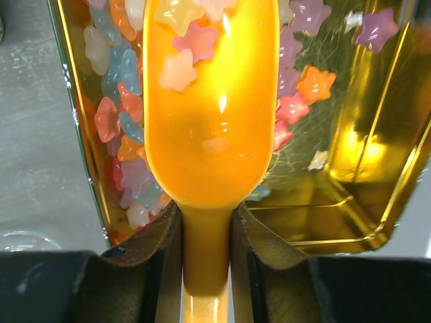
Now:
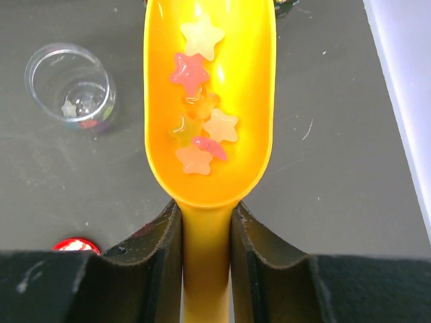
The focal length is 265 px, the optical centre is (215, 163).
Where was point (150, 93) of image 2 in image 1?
moved
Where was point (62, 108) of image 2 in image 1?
out of view
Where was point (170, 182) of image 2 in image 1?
moved
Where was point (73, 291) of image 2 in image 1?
on the gripper
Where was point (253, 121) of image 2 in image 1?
moved
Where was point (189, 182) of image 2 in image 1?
moved
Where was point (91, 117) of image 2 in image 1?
hidden
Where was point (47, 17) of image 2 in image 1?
out of view
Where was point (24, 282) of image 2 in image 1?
on the gripper
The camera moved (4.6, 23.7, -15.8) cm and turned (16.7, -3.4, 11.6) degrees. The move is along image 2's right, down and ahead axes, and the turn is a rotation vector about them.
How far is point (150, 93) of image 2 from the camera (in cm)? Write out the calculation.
Match in image 1: it moved, so can't triangulate
Estimated depth ≈ 11.6 cm
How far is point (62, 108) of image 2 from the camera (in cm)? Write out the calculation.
Match in image 1: out of view, so can't triangulate
Estimated depth ≈ 32.7 cm
